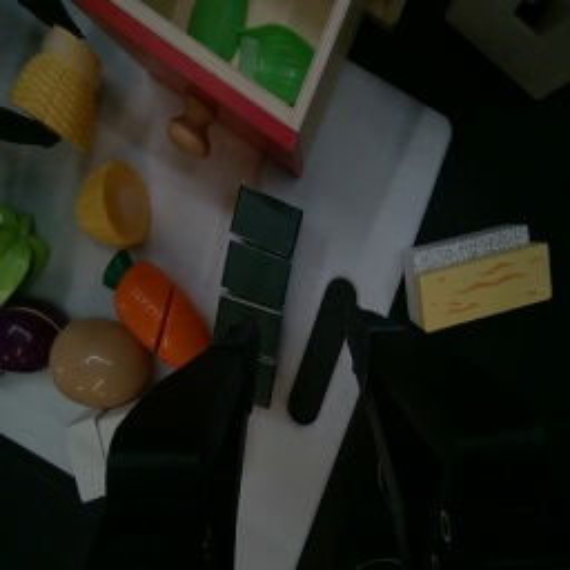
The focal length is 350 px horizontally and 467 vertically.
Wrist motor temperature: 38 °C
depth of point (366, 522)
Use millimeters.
The camera is 268 millimeters from point (366, 522).
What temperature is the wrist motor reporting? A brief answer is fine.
38 °C
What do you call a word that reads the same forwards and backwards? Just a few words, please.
A palindrome
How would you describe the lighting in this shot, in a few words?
Dim and shadowy
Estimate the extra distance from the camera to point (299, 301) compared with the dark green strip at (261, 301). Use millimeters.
Looks like 36 millimeters.
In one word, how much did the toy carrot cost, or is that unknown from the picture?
Unknown
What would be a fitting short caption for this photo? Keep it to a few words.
Toy food on a board
